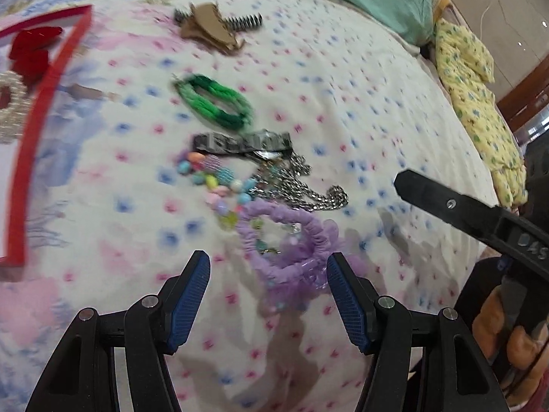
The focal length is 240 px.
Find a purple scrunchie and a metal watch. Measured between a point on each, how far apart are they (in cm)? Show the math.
Purple scrunchie: at (291, 245), depth ≈ 14.4 cm
Metal watch: at (240, 143), depth ≈ 19.0 cm
Gap across the image ≈ 8.3 cm
Depth gap = 19.0 - 14.4 = 4.6 cm
Straight-line distance = √(gap across the image² + depth gap²) = √(8.3² + 4.6²) = 9.5 cm
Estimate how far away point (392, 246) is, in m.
0.180
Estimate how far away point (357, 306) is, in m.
0.074
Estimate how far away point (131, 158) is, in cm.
14.9
